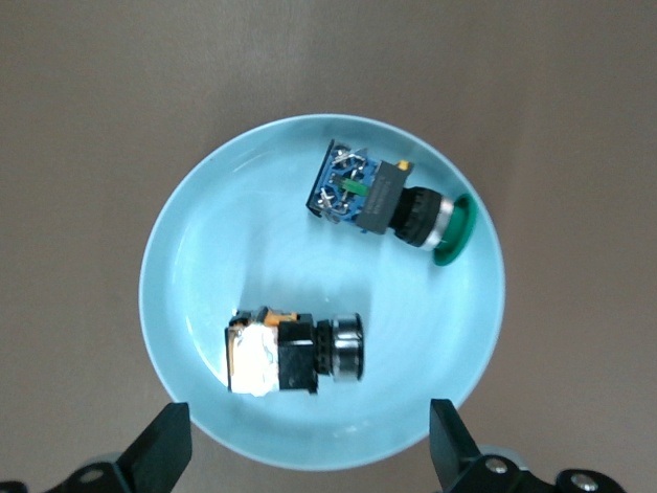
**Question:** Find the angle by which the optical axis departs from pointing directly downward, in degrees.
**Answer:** Approximately 9°.

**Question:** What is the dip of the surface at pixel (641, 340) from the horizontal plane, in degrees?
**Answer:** Approximately 0°.

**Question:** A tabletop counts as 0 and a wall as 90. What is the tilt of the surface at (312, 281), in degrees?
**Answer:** Approximately 0°.

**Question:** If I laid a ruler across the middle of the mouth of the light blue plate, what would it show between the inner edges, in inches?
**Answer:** Approximately 7 in.

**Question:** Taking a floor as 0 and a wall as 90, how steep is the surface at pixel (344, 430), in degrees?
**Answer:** Approximately 30°.

